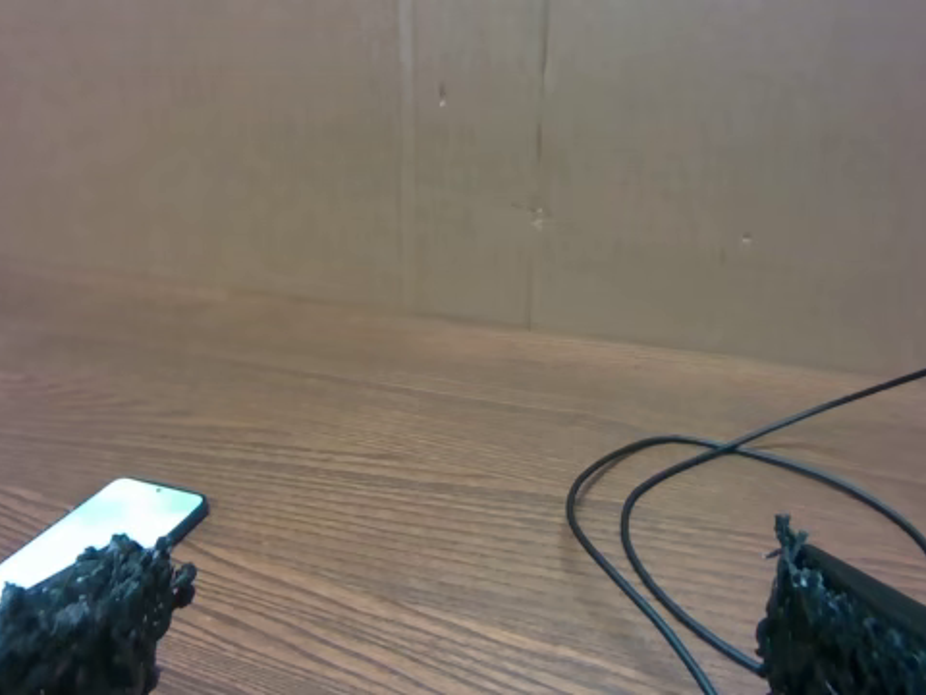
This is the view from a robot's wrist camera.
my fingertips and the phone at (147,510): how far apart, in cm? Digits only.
35.9
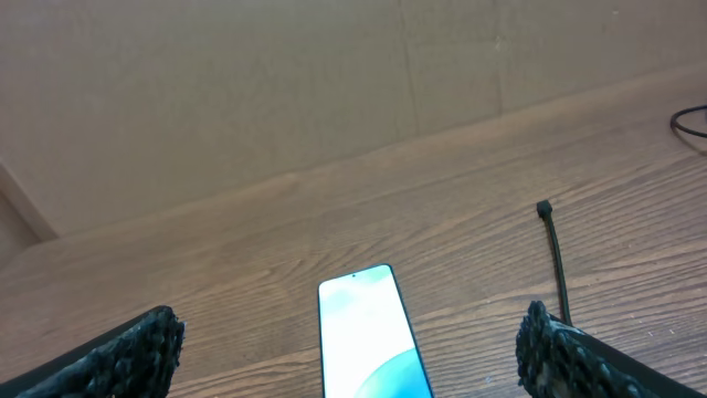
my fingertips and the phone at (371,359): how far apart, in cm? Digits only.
19.2
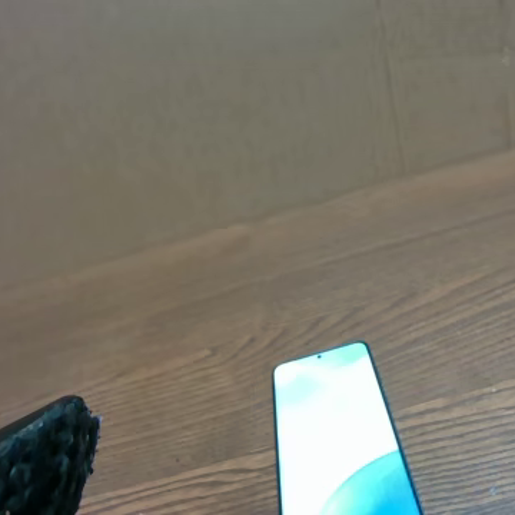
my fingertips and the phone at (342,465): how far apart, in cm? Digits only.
19.2
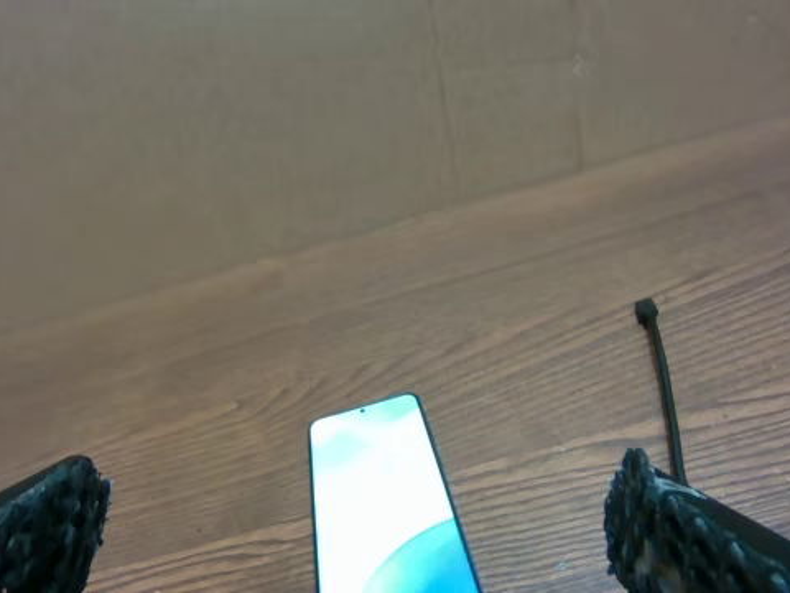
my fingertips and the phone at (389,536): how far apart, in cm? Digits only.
19.2
